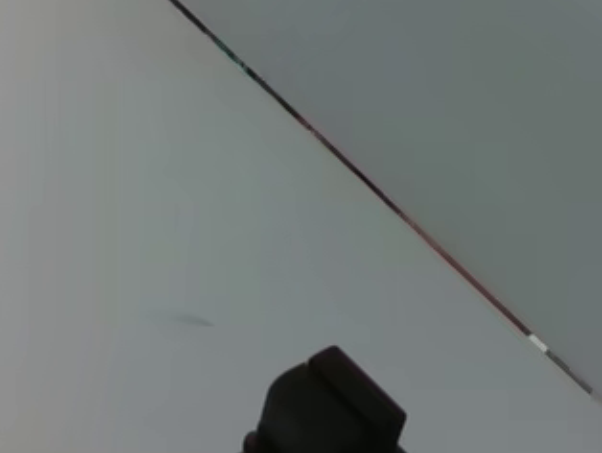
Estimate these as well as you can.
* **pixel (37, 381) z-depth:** 78.8 centimeters.
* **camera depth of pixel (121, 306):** 80.8 centimeters.
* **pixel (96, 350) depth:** 79.8 centimeters.
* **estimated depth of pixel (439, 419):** 80.2 centimeters.
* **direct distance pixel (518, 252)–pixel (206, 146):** 24.2 centimeters.
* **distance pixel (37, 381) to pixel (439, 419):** 27.0 centimeters.
